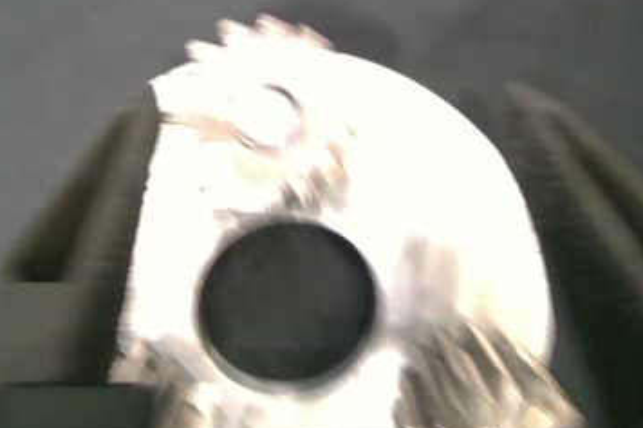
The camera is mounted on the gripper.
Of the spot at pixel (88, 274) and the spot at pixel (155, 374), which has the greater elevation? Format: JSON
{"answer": "spot at pixel (88, 274)"}
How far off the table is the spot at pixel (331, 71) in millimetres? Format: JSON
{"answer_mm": 16}
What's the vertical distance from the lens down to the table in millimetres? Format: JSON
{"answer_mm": 162}
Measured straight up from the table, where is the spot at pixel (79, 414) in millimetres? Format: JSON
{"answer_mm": 105}
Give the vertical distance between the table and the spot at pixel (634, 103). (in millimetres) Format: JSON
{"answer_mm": 0}
